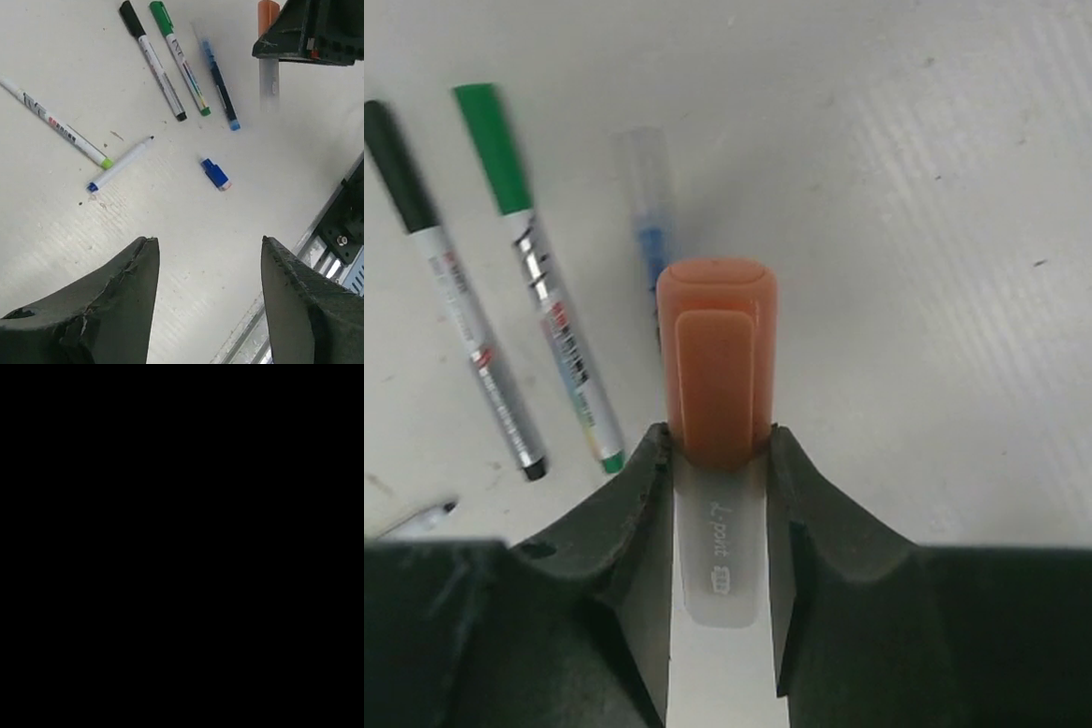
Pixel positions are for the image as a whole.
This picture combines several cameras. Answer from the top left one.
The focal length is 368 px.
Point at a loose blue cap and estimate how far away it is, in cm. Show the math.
Location: (214, 173)
Opposite edges: (203, 159), (226, 188)
Size in pixels = √((226 - 203)² + (188 - 159)²) = 37 px
Physical size ≈ 4.0 cm
Depth = focal length × physical size / size in pixels = 368 × 4.0 / 37 = 39.8 cm
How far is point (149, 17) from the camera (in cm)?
41.1
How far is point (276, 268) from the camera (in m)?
0.111
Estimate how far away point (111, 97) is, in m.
0.371
